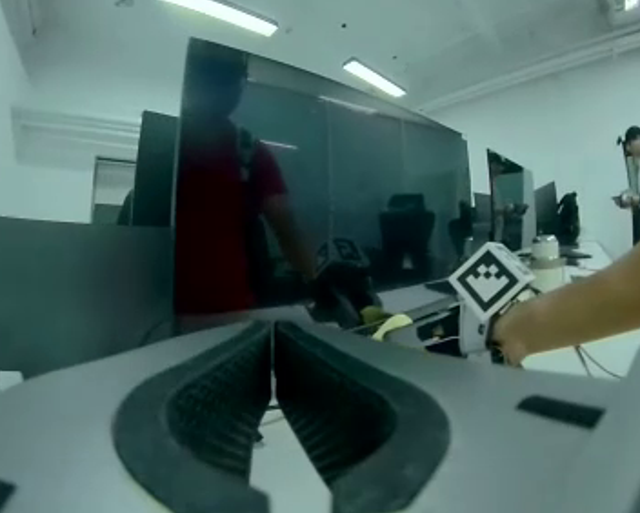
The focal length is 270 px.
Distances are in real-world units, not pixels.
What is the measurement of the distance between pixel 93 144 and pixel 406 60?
4372 mm

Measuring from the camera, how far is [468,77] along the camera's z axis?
11.195 ft

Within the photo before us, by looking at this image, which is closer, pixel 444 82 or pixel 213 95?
pixel 213 95

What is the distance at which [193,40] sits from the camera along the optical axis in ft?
0.70

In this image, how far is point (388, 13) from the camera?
2.39 meters

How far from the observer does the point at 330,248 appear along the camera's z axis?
1.238ft

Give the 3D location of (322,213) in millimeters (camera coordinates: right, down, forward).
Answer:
(4, -55, 360)

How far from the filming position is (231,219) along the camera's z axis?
0.28 metres

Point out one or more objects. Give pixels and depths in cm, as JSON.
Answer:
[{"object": "monitor", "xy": [319, 219], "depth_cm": 35.7}]

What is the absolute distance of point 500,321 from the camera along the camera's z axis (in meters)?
0.30

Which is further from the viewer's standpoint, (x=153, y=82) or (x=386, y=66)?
(x=386, y=66)

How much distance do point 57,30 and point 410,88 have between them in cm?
525.8

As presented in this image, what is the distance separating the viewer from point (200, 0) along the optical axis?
1.43 metres

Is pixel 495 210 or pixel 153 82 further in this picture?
pixel 153 82

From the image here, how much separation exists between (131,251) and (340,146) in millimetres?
326

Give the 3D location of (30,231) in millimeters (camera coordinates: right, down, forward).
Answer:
(-346, -5, 225)

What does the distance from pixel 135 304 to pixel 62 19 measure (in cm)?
378.3

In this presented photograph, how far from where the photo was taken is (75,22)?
1.55 m
